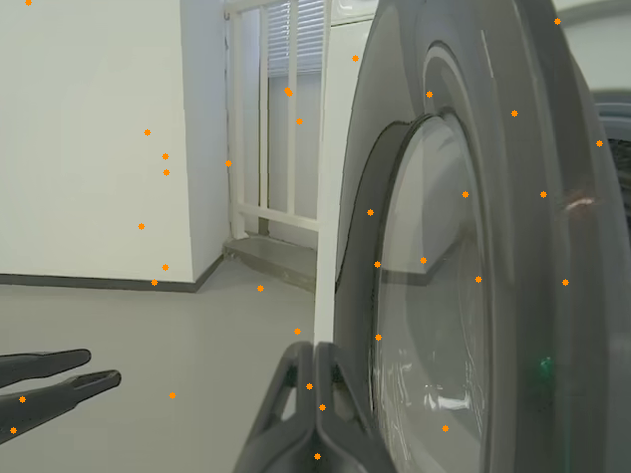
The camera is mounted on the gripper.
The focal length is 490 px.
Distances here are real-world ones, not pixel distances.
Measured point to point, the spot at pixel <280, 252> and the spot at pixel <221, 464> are 0.9m apart.
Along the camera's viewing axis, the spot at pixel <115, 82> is 1.5m out.
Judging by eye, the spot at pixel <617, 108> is 0.3m from the camera.
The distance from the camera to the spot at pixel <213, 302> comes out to 1.5m.
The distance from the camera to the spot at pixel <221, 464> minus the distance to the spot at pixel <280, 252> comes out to -0.9m.
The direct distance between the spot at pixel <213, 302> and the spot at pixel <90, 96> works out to 0.7m.
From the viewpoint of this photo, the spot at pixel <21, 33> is 1.5m away.
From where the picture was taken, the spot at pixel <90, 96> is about 1.5m away.
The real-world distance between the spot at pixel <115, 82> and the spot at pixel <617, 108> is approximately 1.5m.
